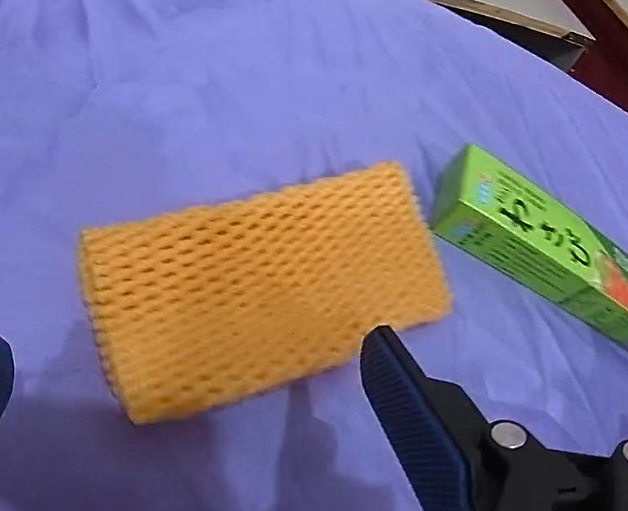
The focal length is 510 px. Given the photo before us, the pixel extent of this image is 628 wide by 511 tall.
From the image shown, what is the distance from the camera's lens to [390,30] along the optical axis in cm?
29.8

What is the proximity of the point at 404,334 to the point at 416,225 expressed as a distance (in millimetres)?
42

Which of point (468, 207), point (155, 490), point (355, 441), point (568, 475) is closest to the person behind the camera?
point (568, 475)

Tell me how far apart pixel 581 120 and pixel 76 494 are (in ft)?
1.314

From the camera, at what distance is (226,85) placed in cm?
22.4

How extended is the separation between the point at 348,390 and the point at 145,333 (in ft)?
0.244

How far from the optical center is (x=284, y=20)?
264mm

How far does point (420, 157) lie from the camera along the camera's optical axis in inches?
9.83

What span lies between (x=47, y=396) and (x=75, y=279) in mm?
41

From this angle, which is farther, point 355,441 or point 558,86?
point 558,86

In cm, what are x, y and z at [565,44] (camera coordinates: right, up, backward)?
(35.3, 25.7, -57.6)

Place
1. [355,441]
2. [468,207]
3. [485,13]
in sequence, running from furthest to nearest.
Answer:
1. [485,13]
2. [468,207]
3. [355,441]

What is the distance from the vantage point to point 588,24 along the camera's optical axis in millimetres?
629

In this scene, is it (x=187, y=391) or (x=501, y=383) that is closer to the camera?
(x=187, y=391)

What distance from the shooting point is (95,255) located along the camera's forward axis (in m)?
0.144

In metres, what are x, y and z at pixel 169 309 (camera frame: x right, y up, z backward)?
(-0.043, -0.017, -0.148)

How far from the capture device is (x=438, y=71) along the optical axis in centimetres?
29.6

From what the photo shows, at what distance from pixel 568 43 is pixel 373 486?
63.1 cm

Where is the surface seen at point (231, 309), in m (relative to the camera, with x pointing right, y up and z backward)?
(-0.026, -0.017, -0.159)

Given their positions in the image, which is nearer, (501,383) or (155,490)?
(155,490)

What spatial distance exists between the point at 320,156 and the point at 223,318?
0.324 ft

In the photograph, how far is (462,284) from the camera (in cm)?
22.1

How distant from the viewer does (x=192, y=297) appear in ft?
0.507
